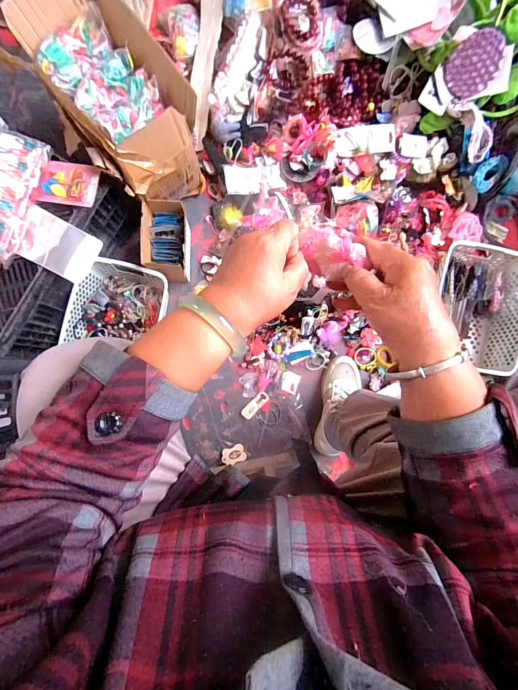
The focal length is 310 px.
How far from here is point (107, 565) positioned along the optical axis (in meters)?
0.204

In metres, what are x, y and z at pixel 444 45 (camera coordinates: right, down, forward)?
(0.391, -0.629, 0.708)

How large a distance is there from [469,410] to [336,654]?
0.183 m

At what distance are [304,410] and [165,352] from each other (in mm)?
597

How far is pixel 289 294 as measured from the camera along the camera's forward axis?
0.929ft

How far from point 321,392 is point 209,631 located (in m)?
0.648

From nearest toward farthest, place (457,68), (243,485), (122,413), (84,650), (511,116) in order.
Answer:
(84,650) < (122,413) < (243,485) < (457,68) < (511,116)

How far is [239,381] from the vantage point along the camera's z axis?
30.75 inches

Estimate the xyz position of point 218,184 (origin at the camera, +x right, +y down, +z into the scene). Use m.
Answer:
(-0.103, -0.399, 0.813)

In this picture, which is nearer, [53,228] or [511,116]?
[53,228]

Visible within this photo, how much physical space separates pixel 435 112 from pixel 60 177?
786 mm

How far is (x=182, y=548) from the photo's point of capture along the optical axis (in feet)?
0.734

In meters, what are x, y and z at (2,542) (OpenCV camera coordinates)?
(-0.159, 0.123, 0.186)

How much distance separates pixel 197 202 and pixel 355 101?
438 millimetres

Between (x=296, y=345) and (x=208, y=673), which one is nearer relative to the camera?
(x=208, y=673)

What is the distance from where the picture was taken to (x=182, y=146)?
0.620 m

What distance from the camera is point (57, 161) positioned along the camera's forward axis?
0.603m

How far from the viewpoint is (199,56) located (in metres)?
0.805

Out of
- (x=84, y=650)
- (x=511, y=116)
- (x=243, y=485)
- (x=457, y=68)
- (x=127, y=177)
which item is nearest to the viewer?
(x=84, y=650)

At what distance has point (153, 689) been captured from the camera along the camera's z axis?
0.475 ft

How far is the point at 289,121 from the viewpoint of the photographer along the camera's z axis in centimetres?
76.4

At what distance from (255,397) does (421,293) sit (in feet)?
1.875

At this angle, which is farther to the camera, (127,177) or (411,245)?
(411,245)
